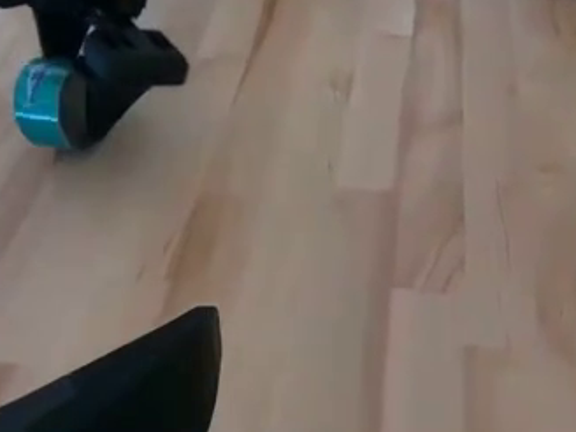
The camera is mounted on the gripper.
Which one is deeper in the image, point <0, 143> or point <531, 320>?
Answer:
Point <0, 143>.
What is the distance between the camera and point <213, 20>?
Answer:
Approx. 539 mm.
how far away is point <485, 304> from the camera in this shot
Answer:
Approx. 338 mm.
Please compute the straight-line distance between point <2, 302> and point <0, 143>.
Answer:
Approx. 143 mm.
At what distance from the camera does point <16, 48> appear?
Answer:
Approx. 522 mm.
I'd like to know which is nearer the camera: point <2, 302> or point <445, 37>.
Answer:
Point <2, 302>.
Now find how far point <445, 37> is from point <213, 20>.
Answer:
Approx. 212 mm.
